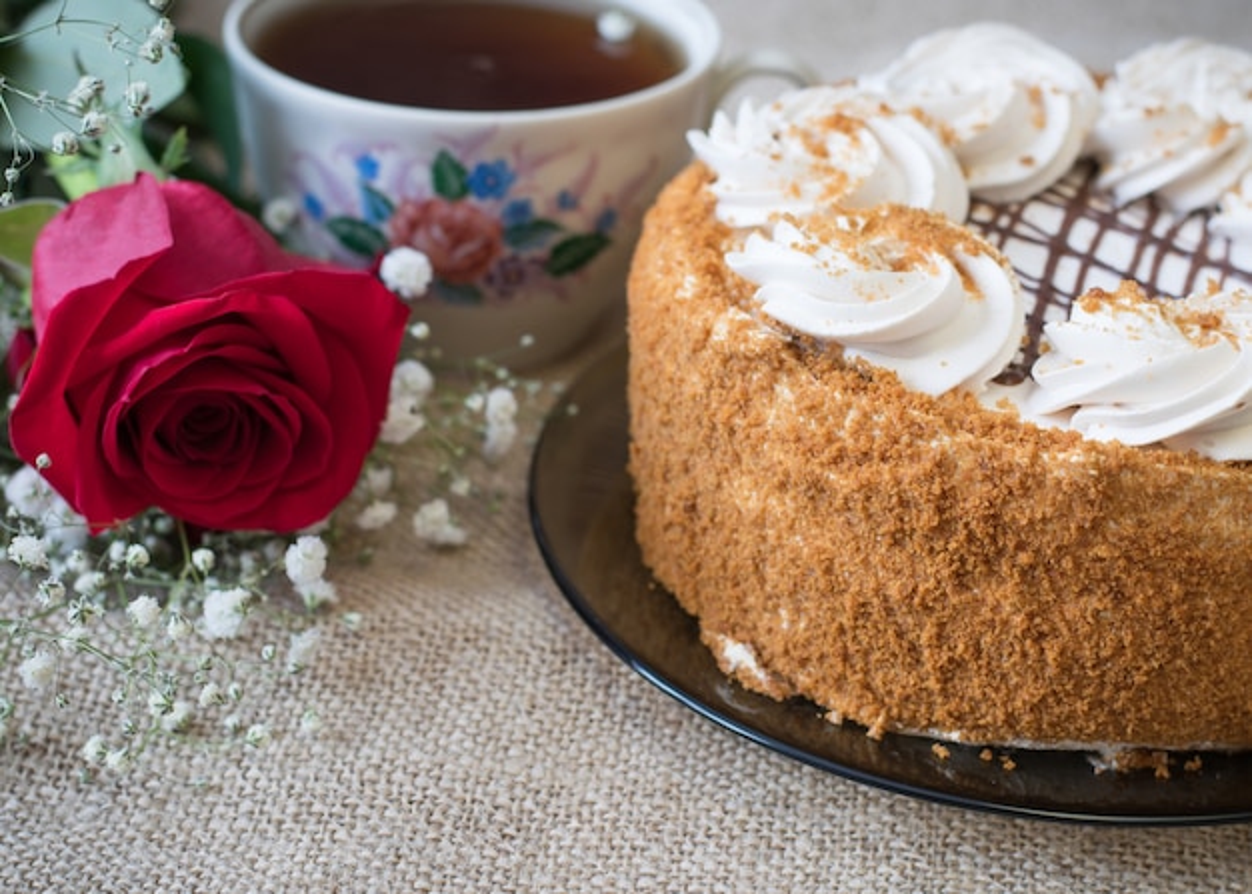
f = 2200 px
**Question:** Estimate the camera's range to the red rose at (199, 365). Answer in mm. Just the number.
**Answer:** 379

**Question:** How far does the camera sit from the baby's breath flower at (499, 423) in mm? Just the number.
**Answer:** 441

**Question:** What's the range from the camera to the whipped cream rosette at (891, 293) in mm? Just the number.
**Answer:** 366

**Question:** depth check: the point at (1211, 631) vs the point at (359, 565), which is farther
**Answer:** point at (359, 565)

